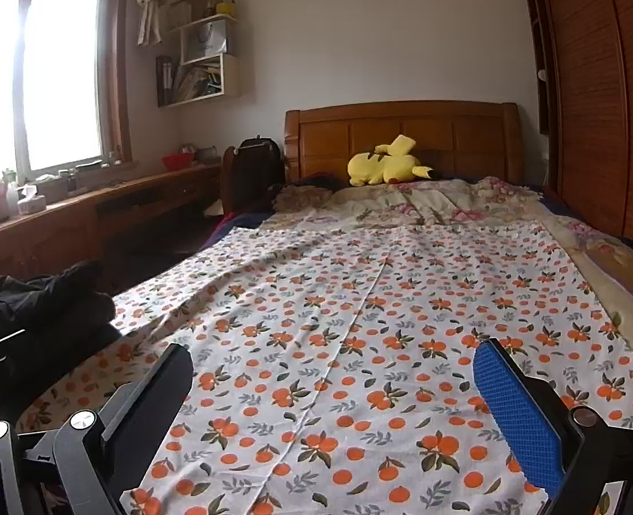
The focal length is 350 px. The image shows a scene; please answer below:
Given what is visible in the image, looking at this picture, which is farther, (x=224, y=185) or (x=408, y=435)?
(x=224, y=185)

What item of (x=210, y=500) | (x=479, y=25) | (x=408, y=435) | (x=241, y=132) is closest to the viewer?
(x=210, y=500)

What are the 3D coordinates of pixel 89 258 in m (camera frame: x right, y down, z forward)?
(-0.964, 0.014, 1.261)

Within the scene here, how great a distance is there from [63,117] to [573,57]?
8.743 feet

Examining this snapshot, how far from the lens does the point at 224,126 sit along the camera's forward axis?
235.7 centimetres

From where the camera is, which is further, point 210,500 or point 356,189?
point 356,189

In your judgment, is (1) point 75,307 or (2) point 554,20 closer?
(1) point 75,307

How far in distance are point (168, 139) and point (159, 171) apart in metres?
0.268

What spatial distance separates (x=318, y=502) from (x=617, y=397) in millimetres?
419

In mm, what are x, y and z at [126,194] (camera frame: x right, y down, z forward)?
(-919, -291, 1493)

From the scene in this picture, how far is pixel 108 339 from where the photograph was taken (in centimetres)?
61.3

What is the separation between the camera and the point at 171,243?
1.697 meters

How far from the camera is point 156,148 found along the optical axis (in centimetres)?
219.4

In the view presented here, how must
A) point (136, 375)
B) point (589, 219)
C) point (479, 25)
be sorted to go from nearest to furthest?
1. point (136, 375)
2. point (589, 219)
3. point (479, 25)

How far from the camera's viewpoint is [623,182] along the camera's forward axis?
838 mm

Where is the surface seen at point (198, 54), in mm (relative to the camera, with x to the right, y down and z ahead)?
(-828, -1377, 2020)

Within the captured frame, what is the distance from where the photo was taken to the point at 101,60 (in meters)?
1.674

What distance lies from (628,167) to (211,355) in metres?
1.330

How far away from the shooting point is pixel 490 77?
70.22 inches

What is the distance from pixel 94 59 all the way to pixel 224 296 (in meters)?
1.978

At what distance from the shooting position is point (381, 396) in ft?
1.485

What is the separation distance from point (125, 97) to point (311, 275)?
1.853 m

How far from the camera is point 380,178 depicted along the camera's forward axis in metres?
1.868
